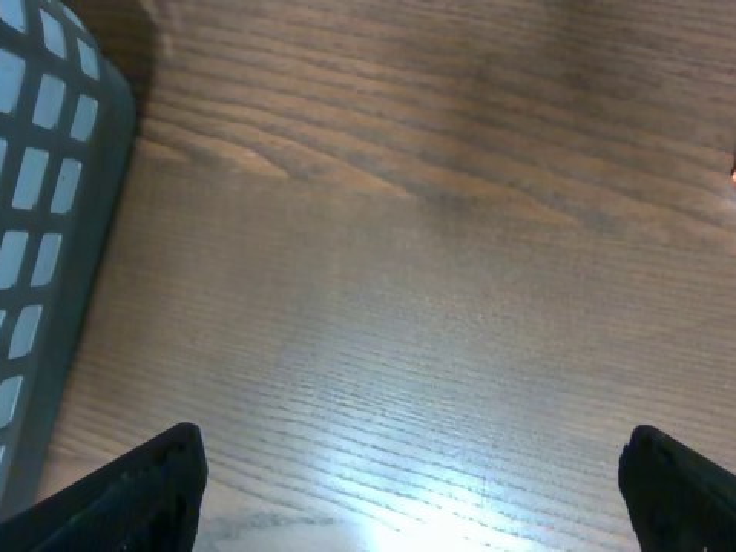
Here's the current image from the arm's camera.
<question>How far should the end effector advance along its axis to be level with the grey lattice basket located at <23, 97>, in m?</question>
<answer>0.139 meters</answer>
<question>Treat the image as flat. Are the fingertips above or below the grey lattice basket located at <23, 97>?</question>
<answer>below</answer>
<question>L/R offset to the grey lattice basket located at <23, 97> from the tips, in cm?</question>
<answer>left: 15.5 centimeters</answer>
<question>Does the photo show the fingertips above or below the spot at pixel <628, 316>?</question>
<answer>below</answer>
